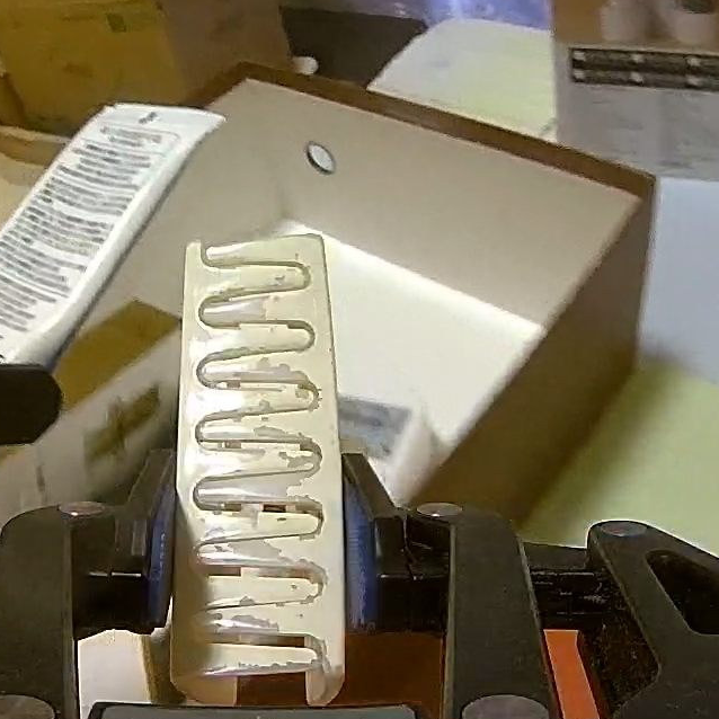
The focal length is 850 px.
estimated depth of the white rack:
13 cm
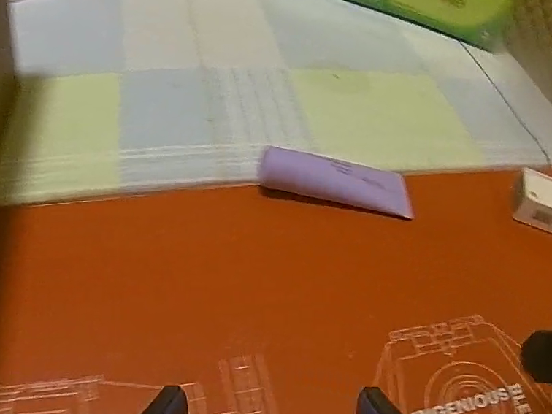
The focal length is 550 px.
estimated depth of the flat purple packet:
37 cm
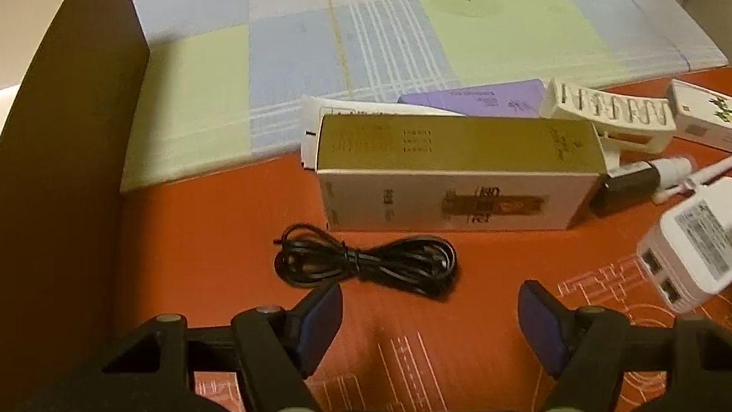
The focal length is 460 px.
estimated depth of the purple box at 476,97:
29 cm
